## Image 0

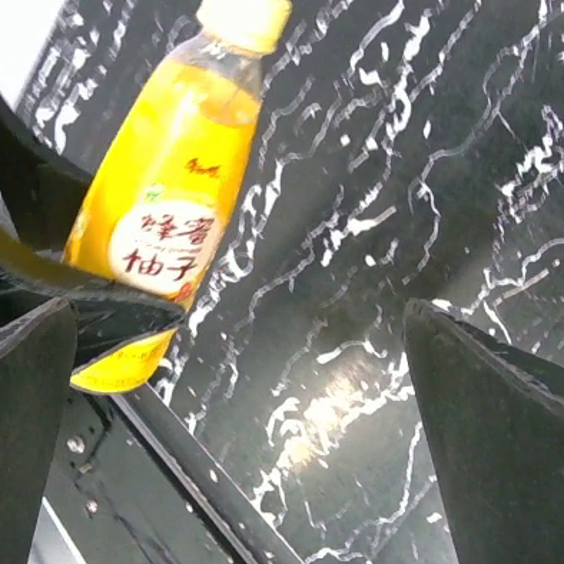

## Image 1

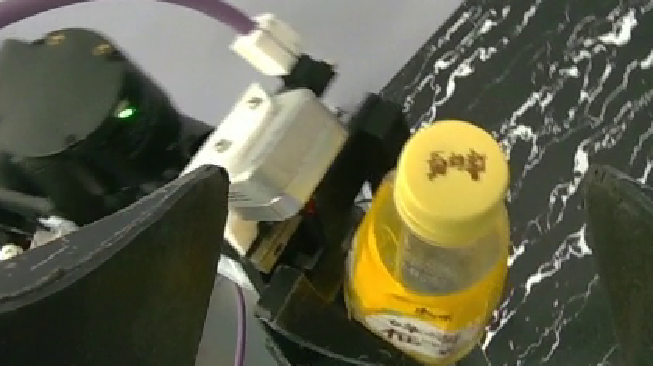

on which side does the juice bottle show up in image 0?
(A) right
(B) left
B
